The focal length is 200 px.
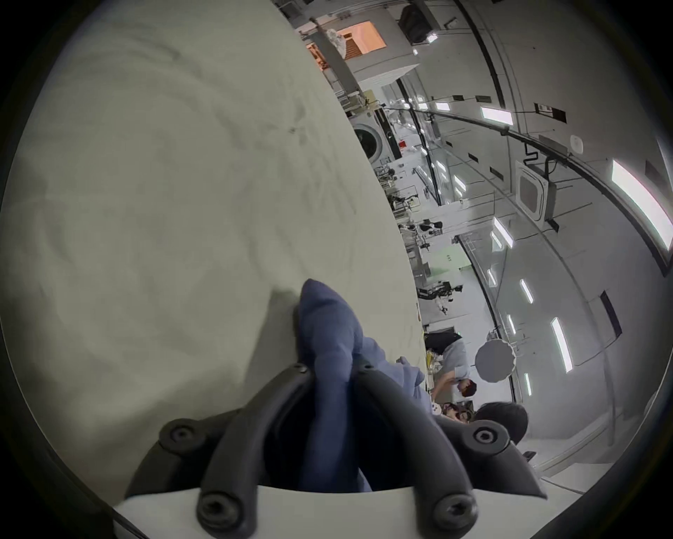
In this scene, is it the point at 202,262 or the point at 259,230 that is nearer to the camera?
the point at 202,262

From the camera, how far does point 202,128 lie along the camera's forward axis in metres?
0.074

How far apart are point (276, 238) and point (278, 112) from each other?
140 mm

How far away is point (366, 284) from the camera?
0.262 metres

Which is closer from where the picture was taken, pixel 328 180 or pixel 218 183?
pixel 218 183

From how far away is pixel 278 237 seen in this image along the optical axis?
0.388 ft

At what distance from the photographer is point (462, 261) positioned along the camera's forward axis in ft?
16.484

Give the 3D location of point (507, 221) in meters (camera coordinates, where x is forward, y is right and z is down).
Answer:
(6.055, 7.001, -2.005)

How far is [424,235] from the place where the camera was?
4913mm

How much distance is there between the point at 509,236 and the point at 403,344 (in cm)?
594.2

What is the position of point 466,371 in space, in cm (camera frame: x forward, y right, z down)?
(197.9, 165.5, 129.5)

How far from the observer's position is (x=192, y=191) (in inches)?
2.74

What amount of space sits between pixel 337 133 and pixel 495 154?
8.928 meters

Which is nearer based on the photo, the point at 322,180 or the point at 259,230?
the point at 259,230

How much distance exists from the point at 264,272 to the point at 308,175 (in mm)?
122

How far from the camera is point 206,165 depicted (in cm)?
7.7

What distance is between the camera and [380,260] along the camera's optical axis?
391 mm

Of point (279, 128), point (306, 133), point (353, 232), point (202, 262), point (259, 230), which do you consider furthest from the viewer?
point (353, 232)

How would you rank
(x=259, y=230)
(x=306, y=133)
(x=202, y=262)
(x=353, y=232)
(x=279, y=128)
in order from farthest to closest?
(x=353, y=232) > (x=306, y=133) > (x=279, y=128) > (x=259, y=230) > (x=202, y=262)

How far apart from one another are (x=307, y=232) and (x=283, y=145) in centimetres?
8.2

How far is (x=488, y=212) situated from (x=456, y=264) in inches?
130.50

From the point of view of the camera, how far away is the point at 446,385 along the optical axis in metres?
2.126

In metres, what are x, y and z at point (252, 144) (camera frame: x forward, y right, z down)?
(0.109, -0.057, -0.085)
